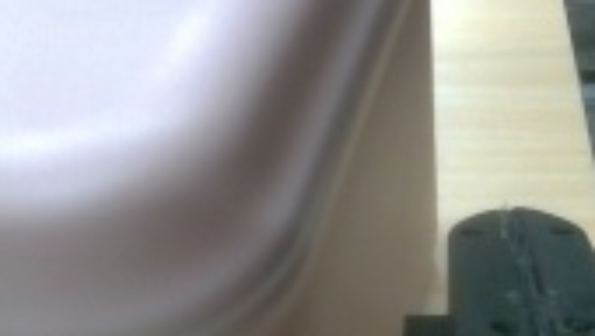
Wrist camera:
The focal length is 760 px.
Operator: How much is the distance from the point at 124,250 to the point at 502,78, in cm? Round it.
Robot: 27
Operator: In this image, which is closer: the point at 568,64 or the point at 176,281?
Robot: point at 176,281
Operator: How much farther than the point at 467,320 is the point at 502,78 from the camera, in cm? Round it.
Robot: 27
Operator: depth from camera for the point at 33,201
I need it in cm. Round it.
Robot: 11
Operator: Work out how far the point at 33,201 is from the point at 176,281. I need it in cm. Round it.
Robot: 2
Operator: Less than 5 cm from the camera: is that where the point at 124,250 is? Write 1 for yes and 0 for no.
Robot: 0
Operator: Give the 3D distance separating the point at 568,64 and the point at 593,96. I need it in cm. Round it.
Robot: 99
